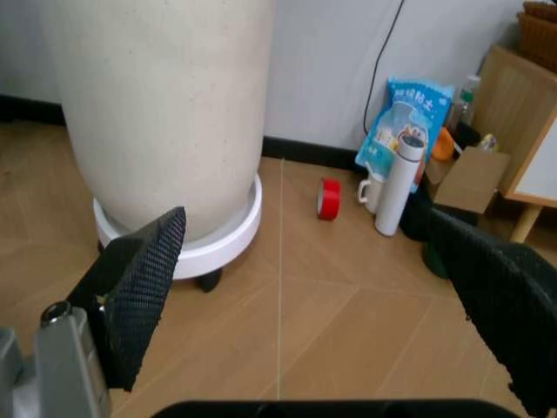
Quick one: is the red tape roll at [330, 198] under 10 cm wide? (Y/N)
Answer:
Y.
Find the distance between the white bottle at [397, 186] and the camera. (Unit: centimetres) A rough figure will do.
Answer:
About 79 cm.
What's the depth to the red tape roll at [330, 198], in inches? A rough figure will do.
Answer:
About 32 in.
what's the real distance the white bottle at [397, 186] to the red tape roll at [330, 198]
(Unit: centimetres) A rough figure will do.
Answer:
About 19 cm.
